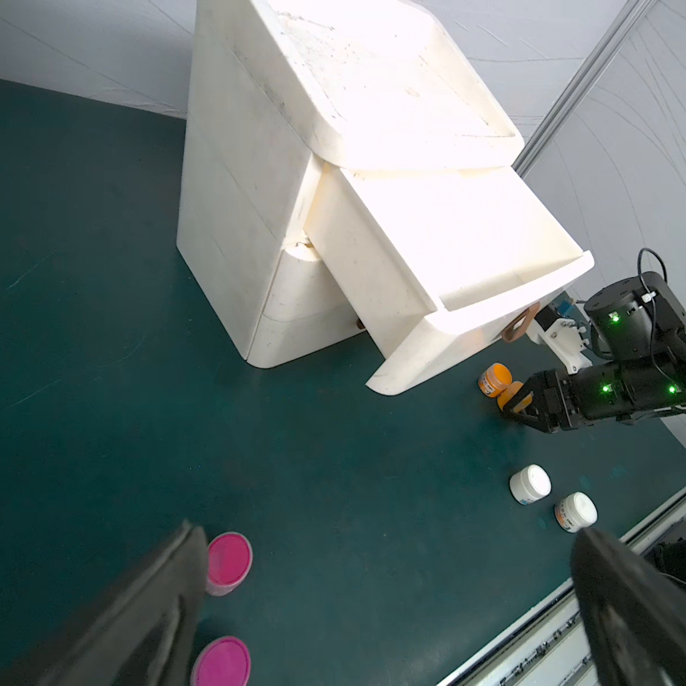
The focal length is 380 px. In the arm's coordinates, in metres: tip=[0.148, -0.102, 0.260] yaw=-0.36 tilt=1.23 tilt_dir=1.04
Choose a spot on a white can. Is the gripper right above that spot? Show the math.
White can: at (531, 484)
Spot straight below the gripper: (236, 638)
Gap right in the picture ~ 0.283 m
Gap up in the picture ~ 0.141 m
Picture right, in the arm's axes = (cos(yaw), sin(yaw)) = (cos(-0.36), sin(-0.36)) = (0.936, -0.352)
Picture up, in the arm's axes = (-sin(yaw), cos(yaw)) = (0.352, 0.936)
Move = gap right * picture right + gap up * picture up = 0.283 * (0.936, -0.352) + 0.141 * (0.352, 0.936) = (0.315, 0.032) m
Goal = tip + move = (0.148, -0.102) + (0.315, 0.032) = (0.463, -0.070) m
Distance to move = sqrt(0.315**2 + 0.032**2) = 0.317 m
Lined up (within 0.02 m)? 0.317 >= 0.02, so no
